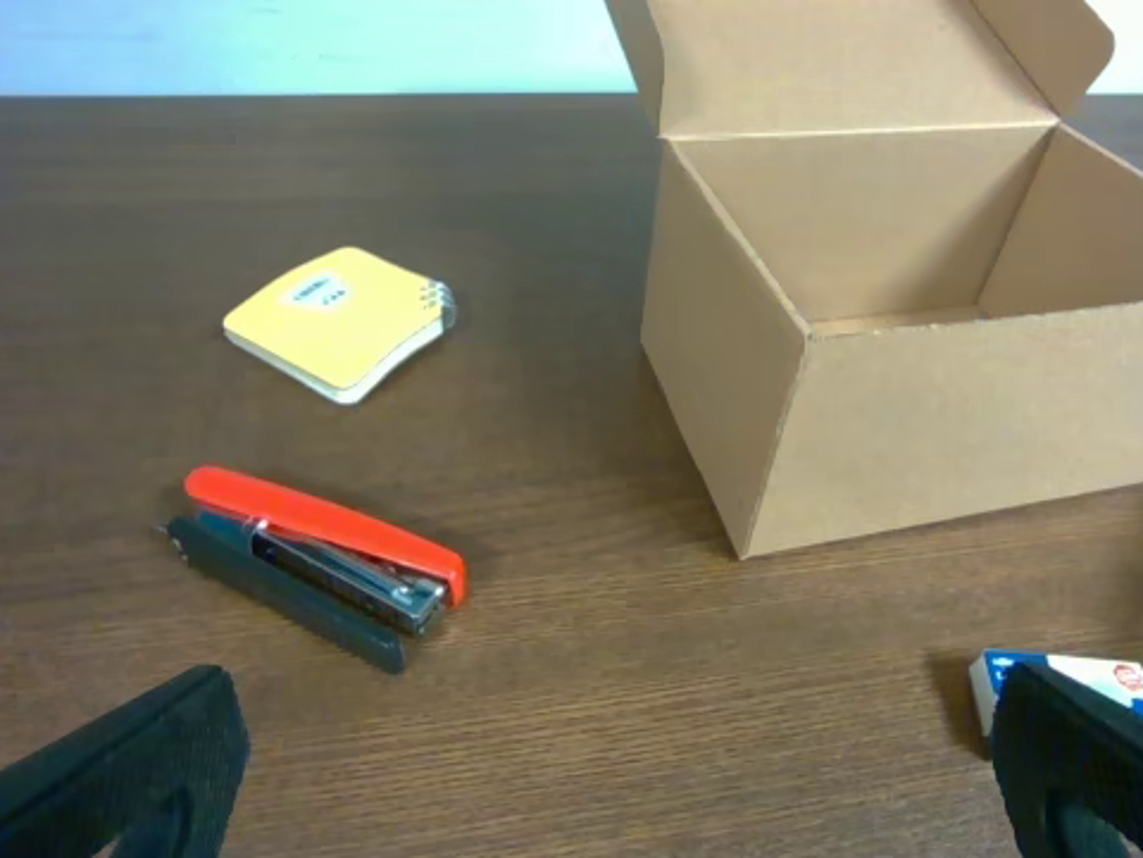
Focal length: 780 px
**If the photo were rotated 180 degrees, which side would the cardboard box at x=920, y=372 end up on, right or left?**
left

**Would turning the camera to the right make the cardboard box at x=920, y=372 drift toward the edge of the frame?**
no

